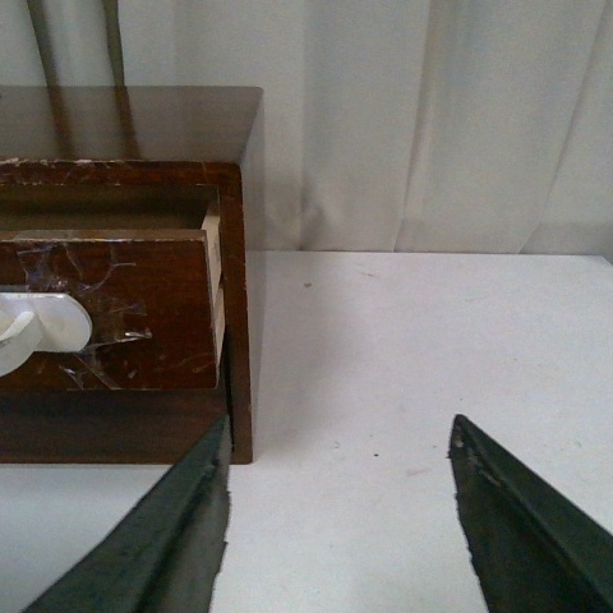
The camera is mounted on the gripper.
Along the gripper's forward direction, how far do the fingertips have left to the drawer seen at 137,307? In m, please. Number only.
0.116
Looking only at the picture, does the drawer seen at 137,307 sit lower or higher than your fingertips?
higher
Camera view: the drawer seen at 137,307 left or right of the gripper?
left
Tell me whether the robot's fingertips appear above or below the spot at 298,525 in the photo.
above
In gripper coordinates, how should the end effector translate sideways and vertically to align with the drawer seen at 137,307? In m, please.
left 0.074; down 0.039
